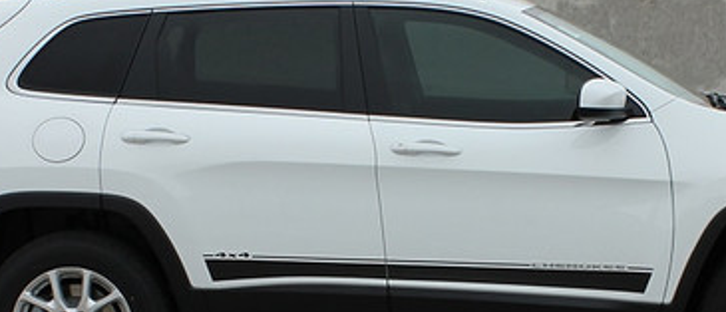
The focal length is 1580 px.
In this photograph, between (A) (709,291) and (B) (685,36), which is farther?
(B) (685,36)

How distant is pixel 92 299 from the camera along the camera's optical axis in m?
6.07

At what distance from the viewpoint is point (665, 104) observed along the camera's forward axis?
5.91 metres

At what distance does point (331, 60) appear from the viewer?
609 centimetres

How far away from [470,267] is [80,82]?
5.47 ft

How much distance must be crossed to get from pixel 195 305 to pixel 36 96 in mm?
1011

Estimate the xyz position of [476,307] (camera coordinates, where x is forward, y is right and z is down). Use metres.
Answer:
(5.88, 0.42, 0.56)

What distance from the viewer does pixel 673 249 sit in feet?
19.1

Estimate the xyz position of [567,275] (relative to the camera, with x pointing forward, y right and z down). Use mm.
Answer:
(5854, 761, 444)

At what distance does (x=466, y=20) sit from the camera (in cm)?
605

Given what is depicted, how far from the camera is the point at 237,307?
600cm

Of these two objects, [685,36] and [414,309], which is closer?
[414,309]

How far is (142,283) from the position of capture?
19.7 feet

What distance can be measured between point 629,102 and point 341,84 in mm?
1093

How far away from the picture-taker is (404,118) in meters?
5.96

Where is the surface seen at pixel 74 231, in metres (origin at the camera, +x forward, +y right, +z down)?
(6.14, -1.10, 0.29)

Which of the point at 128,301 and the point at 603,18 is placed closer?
the point at 128,301

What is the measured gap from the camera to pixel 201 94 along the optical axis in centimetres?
609

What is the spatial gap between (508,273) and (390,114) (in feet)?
2.45

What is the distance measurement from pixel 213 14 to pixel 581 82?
4.74 feet

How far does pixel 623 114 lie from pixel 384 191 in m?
0.93
